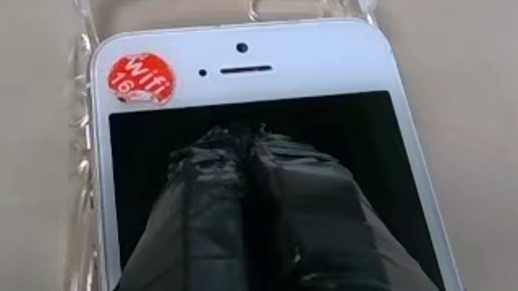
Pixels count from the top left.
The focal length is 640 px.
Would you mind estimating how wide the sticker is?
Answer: about 0.012 m
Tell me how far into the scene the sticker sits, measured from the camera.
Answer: about 0.114 m
